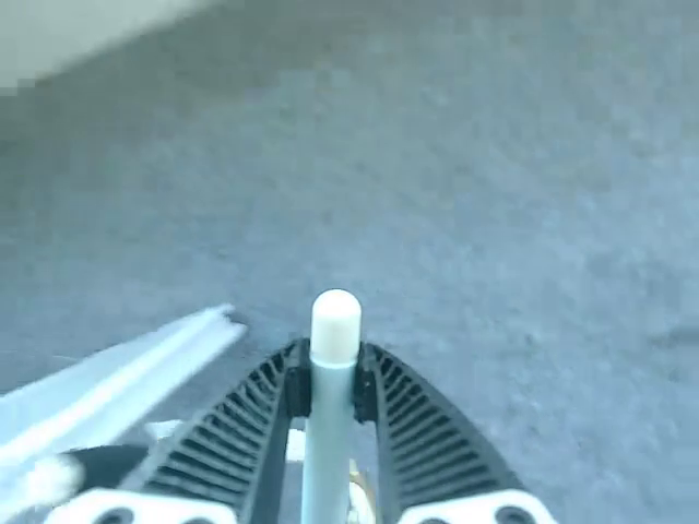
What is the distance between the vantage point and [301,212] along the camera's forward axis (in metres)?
0.329

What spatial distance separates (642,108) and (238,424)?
0.271 metres

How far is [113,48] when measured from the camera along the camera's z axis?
45.2 cm

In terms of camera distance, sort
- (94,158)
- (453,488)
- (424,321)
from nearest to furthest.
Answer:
(453,488) < (424,321) < (94,158)

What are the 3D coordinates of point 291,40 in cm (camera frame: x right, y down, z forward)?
(-5.3, -16.9, 37.6)

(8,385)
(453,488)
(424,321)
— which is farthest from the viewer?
(8,385)

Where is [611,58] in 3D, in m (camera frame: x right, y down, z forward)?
(0.142, -0.116, 0.281)

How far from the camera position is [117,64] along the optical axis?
0.447 metres

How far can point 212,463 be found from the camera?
0.278 feet

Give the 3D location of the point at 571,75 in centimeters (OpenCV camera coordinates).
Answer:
(12.2, -10.8, 28.7)

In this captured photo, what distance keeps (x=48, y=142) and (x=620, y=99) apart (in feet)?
1.539

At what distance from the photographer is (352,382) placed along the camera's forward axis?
0.128 meters

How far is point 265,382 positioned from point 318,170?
0.241 metres

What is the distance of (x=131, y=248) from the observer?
1.233ft

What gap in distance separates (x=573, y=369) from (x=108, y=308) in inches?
12.52

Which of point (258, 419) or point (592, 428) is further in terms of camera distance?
point (592, 428)

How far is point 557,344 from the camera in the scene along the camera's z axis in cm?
24.8

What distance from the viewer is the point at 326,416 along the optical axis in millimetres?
129

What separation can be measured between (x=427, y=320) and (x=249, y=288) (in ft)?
0.403

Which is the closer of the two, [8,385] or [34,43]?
[8,385]

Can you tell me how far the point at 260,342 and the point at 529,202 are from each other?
0.182 metres

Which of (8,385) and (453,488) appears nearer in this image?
(453,488)

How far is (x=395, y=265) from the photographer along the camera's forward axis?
29.3 centimetres
